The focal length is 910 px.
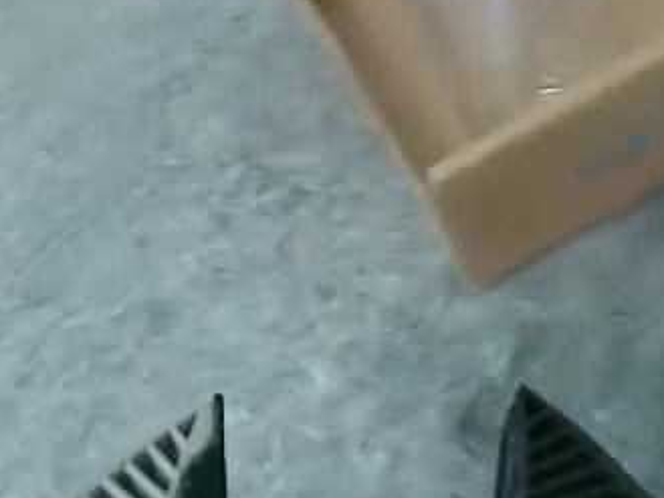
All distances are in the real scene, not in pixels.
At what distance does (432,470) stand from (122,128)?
18.0cm

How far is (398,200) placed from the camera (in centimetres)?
26.7

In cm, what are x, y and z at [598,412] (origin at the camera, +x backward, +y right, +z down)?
(-21.5, 6.3, 3.9)

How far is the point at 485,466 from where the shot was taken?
0.219 m

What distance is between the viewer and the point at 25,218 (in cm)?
32.4

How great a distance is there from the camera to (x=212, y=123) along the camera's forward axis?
317mm

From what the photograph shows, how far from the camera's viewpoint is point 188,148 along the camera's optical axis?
31.4cm

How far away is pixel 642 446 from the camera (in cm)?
20.7

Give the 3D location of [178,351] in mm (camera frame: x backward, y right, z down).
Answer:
(-271, -46, 31)

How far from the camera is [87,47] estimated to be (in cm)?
37.1

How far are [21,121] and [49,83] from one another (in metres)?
0.021

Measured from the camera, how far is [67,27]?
384 mm

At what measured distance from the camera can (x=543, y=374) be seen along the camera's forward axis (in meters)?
0.224

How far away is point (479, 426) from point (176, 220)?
125mm

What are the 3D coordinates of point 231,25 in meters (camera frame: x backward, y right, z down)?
(-0.344, -0.038, -0.084)
